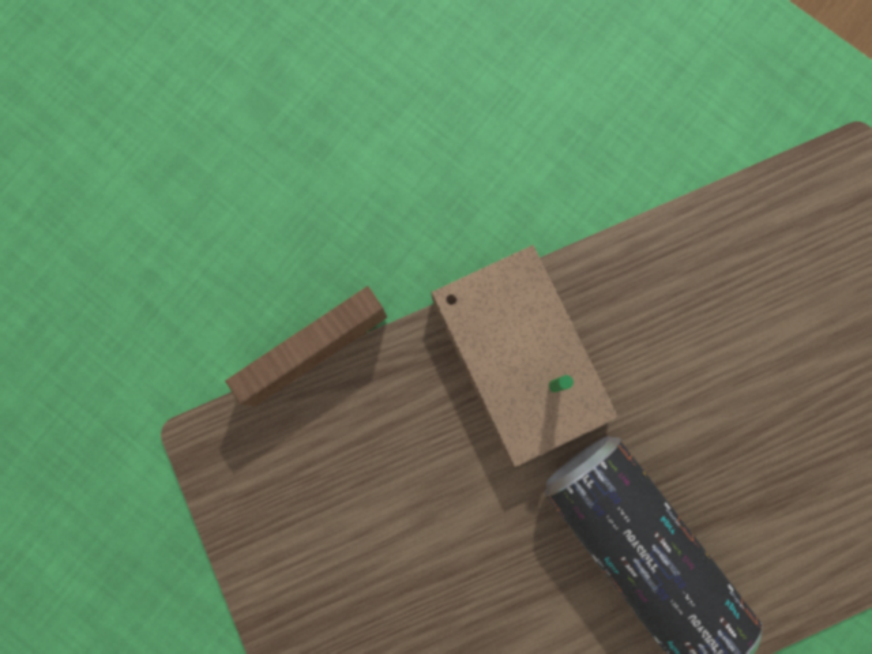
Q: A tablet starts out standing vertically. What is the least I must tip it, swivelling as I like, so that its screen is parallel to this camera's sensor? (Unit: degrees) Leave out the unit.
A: 83
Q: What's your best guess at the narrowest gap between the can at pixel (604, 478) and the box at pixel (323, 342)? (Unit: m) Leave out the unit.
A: 0.14
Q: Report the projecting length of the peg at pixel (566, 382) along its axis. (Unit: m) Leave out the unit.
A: 0.04
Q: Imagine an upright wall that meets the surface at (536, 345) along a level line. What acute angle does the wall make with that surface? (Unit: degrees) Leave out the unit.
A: 90
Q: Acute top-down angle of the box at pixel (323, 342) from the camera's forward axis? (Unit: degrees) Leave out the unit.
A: 55
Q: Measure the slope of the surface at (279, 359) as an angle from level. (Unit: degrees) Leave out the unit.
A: 0
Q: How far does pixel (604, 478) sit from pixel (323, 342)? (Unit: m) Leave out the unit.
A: 0.17
